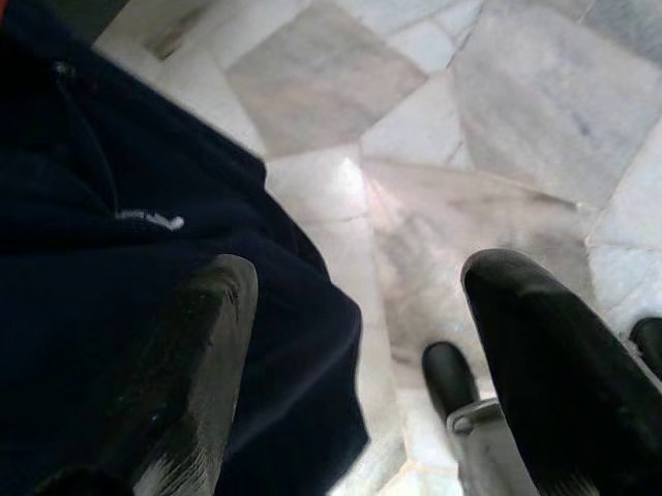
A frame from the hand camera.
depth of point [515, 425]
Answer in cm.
7.7 centimetres
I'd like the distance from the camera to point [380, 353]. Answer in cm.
65.8 centimetres
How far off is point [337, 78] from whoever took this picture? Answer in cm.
73.2 centimetres
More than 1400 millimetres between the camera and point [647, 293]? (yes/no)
no
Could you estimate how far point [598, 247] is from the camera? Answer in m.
0.630 metres
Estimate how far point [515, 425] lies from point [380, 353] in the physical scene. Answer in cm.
59.8 centimetres
